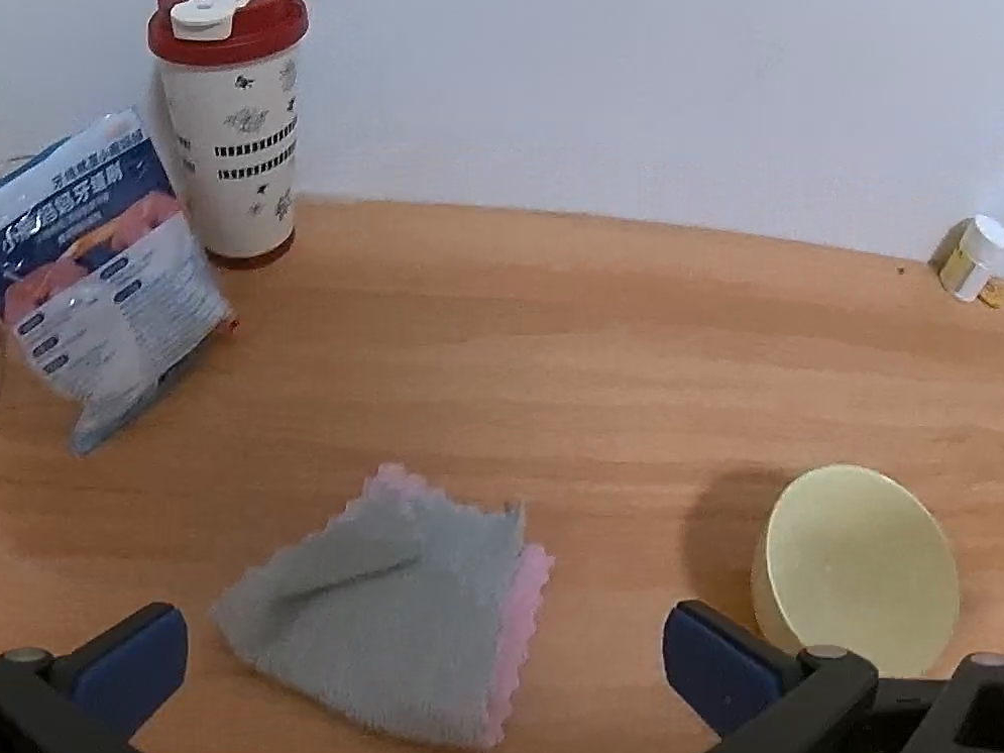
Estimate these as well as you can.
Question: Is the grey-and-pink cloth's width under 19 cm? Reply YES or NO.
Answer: YES

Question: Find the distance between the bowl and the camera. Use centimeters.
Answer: 33.9

